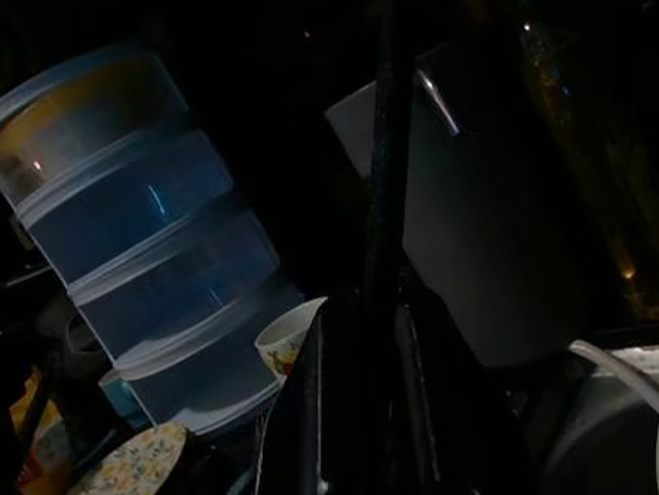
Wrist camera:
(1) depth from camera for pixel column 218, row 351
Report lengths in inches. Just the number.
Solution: 25.1
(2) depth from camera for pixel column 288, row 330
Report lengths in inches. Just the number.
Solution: 23.6
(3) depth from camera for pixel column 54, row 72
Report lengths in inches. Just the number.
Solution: 22.5
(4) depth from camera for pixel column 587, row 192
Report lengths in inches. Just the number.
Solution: 16.0
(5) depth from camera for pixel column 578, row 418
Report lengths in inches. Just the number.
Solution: 16.4
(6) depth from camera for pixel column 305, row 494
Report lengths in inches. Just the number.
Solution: 2.7
